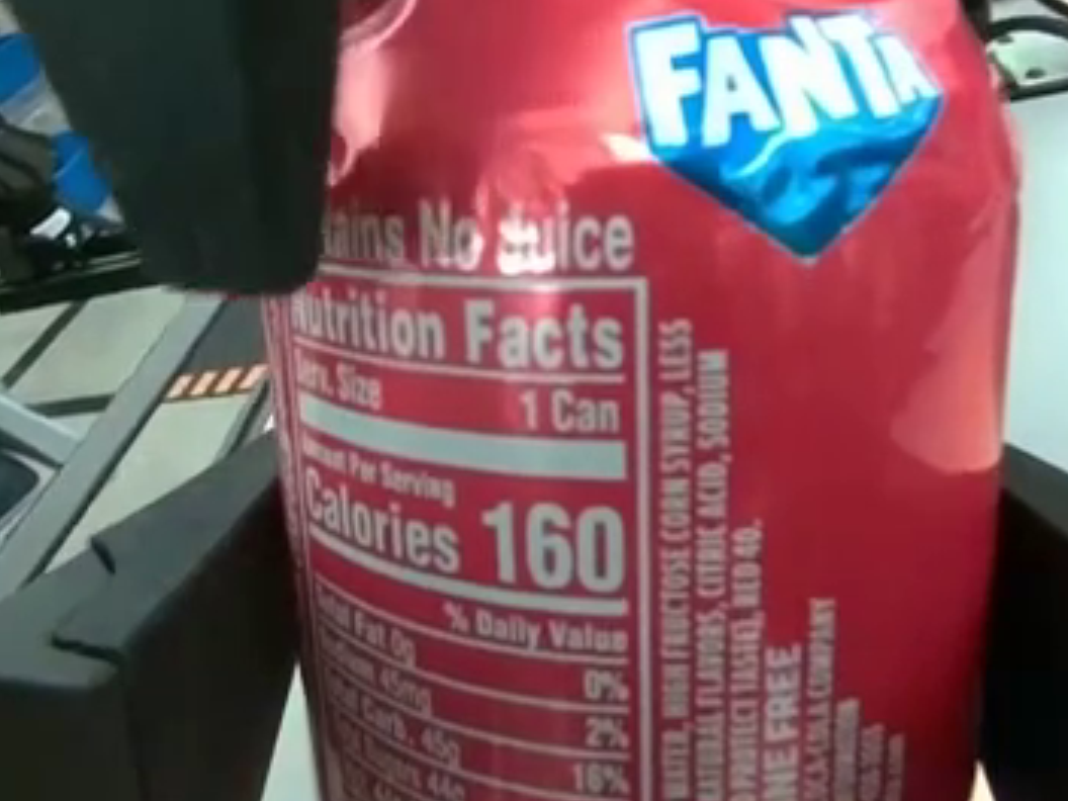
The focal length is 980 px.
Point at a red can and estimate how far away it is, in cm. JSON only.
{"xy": [644, 326], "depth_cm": 6.1}
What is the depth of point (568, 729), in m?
0.067
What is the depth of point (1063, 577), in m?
0.073
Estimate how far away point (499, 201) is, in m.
0.062
